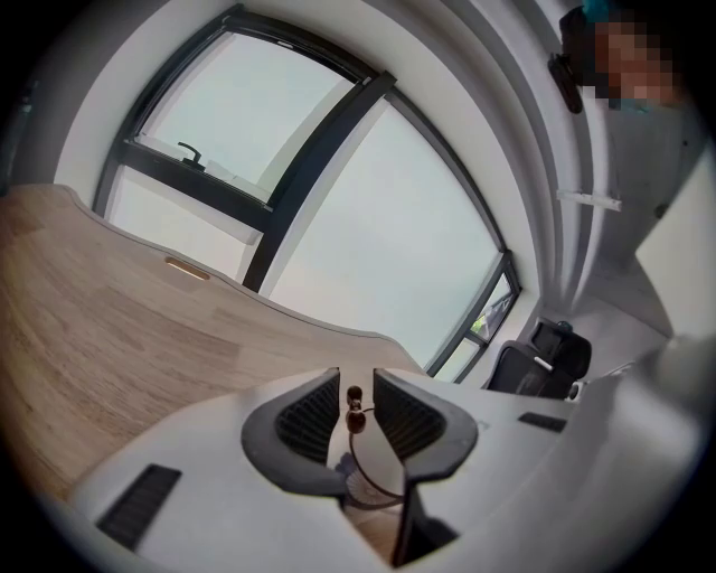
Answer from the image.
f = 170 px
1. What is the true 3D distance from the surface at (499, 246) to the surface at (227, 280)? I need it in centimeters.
190.8 cm
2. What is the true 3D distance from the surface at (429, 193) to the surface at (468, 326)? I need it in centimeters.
122.9 cm
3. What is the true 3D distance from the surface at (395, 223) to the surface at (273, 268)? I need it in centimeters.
66.3 cm
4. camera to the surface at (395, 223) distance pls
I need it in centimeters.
87.4 cm
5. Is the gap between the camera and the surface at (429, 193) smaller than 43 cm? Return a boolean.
false
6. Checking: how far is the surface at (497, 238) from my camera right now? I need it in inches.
47.1 in
